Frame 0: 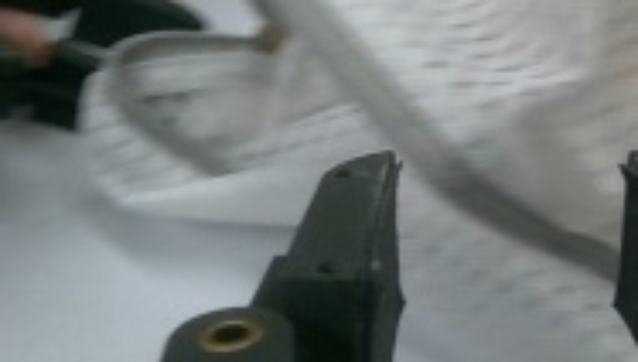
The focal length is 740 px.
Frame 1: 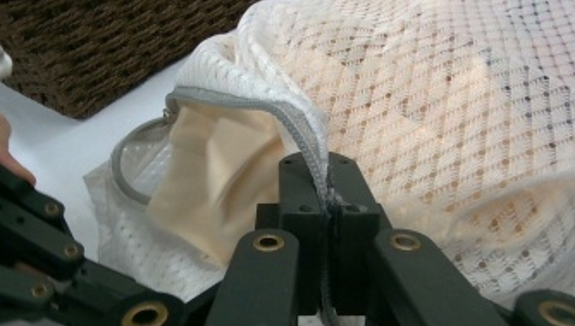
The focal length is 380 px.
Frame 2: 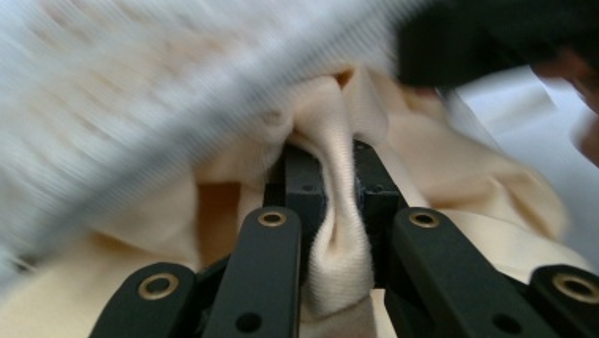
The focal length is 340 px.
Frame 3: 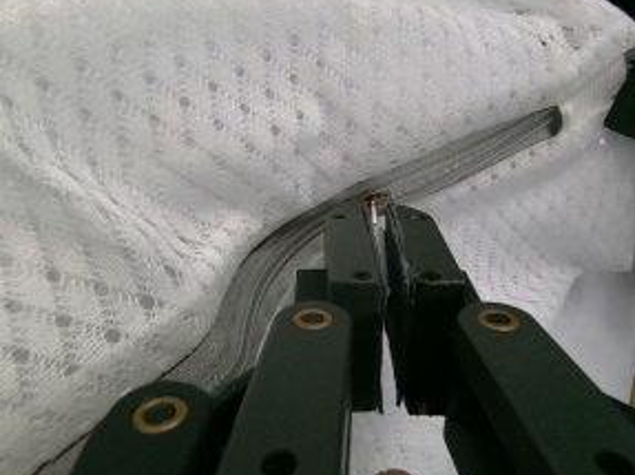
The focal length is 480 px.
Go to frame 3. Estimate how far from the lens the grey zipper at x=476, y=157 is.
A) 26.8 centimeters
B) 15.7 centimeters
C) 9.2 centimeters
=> B) 15.7 centimeters
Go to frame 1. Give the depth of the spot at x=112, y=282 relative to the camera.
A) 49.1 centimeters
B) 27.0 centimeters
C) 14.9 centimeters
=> C) 14.9 centimeters
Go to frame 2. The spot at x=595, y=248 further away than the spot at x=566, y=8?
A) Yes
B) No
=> A) Yes
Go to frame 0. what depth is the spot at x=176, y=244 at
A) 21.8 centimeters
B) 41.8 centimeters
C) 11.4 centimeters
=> A) 21.8 centimeters
